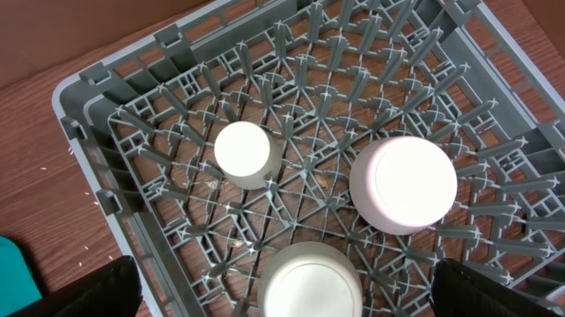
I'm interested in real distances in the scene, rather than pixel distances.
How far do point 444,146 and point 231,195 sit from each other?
29.6 cm

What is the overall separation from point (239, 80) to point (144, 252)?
258 mm

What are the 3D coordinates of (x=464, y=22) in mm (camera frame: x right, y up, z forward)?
(230, 172, 384)

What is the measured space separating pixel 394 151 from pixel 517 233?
224mm

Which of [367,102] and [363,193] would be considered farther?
[367,102]

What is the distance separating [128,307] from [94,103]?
1.228 ft

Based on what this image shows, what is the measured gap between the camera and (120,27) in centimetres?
45.1

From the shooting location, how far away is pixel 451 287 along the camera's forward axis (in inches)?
3.31

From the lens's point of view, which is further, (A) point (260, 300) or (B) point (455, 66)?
(B) point (455, 66)

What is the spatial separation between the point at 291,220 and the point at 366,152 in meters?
0.13

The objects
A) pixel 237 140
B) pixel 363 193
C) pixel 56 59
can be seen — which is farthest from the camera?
pixel 56 59

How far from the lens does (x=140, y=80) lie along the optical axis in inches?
15.94

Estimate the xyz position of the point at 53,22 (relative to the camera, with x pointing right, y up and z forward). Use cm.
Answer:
(-29.3, 17.5, 39.5)

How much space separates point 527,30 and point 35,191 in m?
0.76

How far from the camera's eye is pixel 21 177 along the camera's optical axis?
432mm

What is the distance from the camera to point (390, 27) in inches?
16.99

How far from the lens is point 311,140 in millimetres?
421

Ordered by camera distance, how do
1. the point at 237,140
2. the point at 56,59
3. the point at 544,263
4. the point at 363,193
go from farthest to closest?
the point at 56,59 → the point at 544,263 → the point at 363,193 → the point at 237,140

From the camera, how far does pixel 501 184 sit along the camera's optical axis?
1.333ft

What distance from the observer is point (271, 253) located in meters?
0.40

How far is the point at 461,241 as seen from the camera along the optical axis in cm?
39.9

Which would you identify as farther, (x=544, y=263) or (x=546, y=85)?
(x=544, y=263)

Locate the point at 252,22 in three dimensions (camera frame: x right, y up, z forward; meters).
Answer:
(-0.041, 0.185, 0.418)
